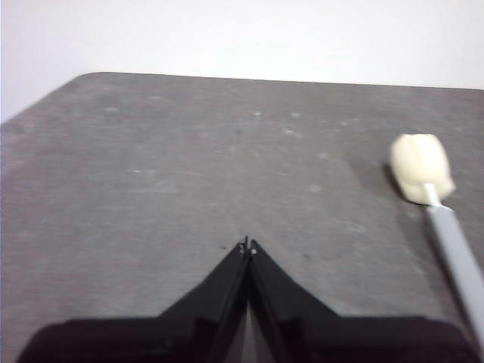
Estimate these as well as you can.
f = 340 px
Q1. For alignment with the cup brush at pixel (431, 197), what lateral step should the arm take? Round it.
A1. 0.18 m to the right.

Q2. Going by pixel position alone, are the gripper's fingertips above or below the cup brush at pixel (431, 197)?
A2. Below.

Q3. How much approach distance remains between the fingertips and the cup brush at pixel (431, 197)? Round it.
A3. 0.21 m.

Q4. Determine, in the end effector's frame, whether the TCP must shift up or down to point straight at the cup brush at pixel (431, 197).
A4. Down.

